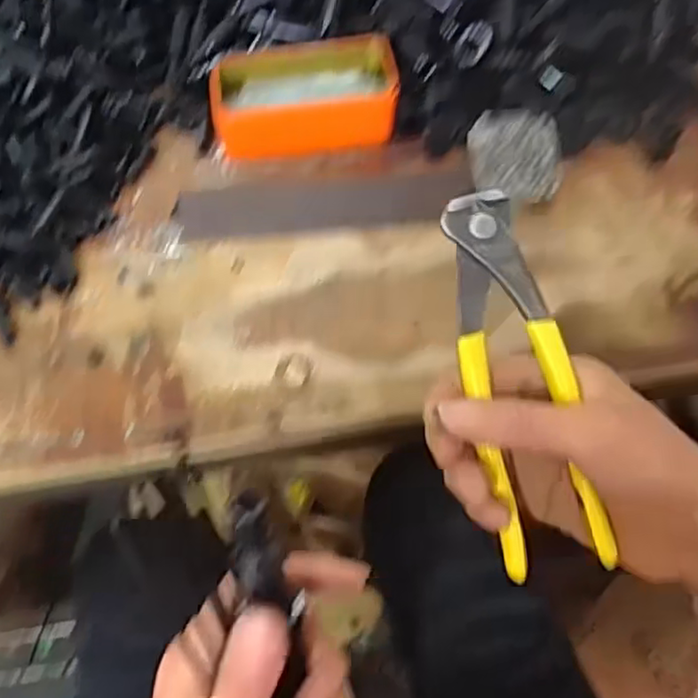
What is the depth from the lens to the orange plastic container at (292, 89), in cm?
53.5
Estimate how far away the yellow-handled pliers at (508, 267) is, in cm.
27.6
